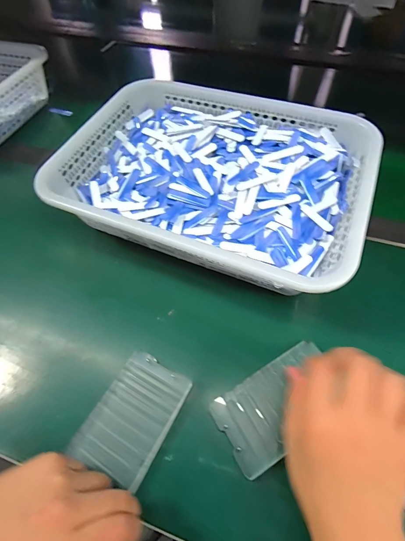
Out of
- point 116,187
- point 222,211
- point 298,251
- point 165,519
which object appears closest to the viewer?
point 165,519

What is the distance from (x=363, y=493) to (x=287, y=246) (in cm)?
22.1

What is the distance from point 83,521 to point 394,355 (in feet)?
1.047

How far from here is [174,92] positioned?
43.9 centimetres

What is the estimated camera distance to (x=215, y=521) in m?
0.240

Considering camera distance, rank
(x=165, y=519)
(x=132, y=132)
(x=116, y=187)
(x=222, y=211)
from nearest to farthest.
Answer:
(x=165, y=519)
(x=222, y=211)
(x=116, y=187)
(x=132, y=132)

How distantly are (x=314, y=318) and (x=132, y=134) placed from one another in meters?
0.367

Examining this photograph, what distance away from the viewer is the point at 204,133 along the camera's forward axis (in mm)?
403

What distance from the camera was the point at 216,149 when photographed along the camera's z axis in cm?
39.2

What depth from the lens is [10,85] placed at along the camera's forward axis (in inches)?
18.65

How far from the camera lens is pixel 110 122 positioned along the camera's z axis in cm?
41.3

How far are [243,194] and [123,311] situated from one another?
81.9 cm

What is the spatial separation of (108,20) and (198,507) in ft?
5.139

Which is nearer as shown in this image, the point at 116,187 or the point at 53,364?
the point at 116,187

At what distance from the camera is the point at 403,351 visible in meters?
0.311

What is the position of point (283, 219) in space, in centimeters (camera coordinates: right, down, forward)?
(9.6, -6.1, 34.5)

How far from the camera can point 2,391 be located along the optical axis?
35.18 inches

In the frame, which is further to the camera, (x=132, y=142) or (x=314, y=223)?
(x=132, y=142)

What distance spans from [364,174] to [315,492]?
30.3 cm

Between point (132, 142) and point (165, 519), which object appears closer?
point (165, 519)

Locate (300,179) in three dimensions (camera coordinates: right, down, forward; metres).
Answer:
(0.121, -0.113, 0.360)

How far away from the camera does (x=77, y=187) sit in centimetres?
38.1

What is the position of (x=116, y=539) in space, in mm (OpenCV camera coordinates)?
(-58, 180, 195)
